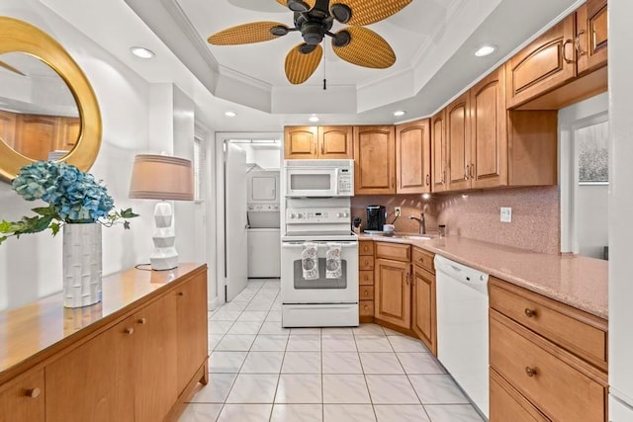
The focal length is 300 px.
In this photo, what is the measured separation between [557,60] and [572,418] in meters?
1.56

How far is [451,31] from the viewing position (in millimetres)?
1843

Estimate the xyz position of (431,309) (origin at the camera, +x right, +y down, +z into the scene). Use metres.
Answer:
(0.89, 0.76, 2.29)

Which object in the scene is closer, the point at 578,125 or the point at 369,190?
the point at 578,125

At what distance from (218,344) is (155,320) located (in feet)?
4.45

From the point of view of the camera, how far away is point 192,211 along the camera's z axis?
2.68m

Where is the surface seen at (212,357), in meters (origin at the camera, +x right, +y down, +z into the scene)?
(-0.84, 1.18, 2.39)

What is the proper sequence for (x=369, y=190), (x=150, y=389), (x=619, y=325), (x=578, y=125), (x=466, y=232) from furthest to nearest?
(x=369, y=190) > (x=466, y=232) > (x=578, y=125) > (x=150, y=389) > (x=619, y=325)

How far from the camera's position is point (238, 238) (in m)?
3.99

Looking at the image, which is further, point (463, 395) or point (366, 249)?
point (366, 249)

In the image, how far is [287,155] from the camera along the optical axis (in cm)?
333

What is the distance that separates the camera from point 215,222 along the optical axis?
3580mm

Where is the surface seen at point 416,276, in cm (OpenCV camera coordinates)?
(88, 57, 260)

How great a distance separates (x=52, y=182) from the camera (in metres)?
1.08

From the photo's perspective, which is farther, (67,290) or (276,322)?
(276,322)

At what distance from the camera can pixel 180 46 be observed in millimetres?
1907

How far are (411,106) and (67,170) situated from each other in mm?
2614

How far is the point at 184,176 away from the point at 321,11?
1214 millimetres

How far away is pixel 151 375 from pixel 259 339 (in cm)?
140

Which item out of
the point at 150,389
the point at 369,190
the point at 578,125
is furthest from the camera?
the point at 369,190

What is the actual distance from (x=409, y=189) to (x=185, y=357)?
2549mm

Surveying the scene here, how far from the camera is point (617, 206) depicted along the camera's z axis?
2.47 feet

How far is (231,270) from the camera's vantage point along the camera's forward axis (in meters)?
3.78
